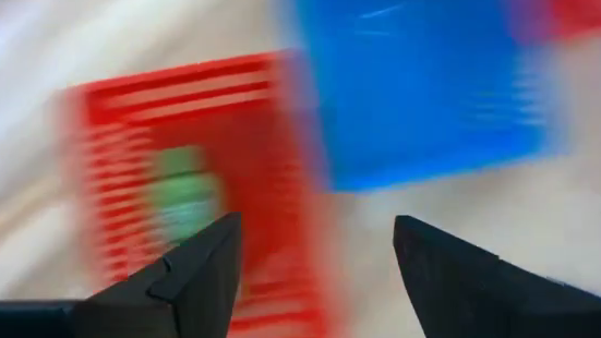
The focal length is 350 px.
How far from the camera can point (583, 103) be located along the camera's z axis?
0.868 ft

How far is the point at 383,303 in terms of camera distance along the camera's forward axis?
246 millimetres

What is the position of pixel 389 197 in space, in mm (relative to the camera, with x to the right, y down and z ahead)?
(62, 20, 247)

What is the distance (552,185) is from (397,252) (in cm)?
21.8

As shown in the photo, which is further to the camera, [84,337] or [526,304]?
[526,304]

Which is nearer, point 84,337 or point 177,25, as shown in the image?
point 84,337

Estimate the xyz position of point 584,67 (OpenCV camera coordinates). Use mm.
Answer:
(209, -75, 265)

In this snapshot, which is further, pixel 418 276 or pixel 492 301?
pixel 418 276

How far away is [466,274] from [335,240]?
0.17 metres

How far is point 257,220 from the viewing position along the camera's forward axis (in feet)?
0.76

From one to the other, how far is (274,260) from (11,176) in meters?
0.18

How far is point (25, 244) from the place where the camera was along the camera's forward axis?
22.2 cm

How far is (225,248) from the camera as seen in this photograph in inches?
3.31

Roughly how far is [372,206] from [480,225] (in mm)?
80

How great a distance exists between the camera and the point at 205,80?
0.20 meters

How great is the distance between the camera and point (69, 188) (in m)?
0.22

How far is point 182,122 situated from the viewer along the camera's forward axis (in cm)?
21.4

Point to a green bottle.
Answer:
[181,190]
